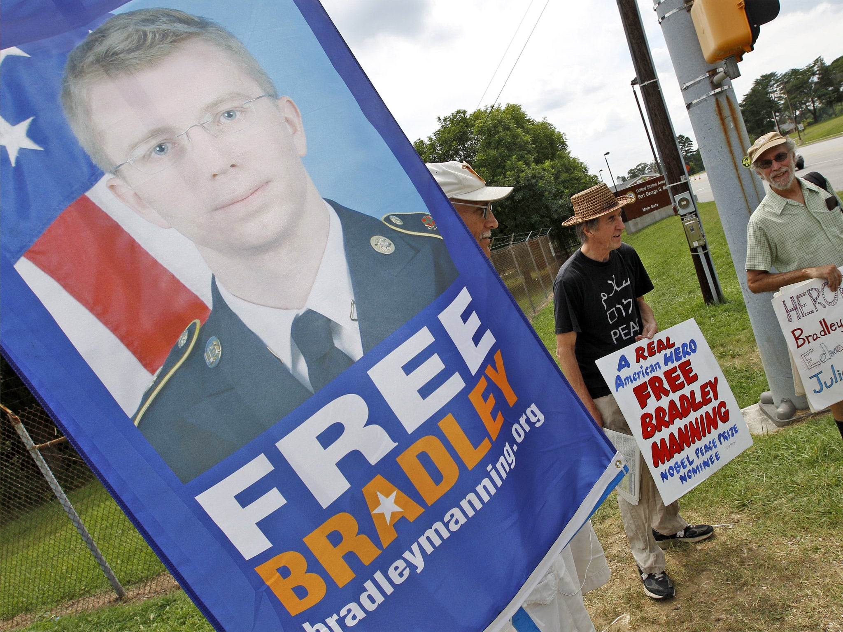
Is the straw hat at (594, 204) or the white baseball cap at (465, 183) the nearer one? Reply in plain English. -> Going with the white baseball cap.
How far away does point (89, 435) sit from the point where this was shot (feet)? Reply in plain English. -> Estimated at 5.1 feet.
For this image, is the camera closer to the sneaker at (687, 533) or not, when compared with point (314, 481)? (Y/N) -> N
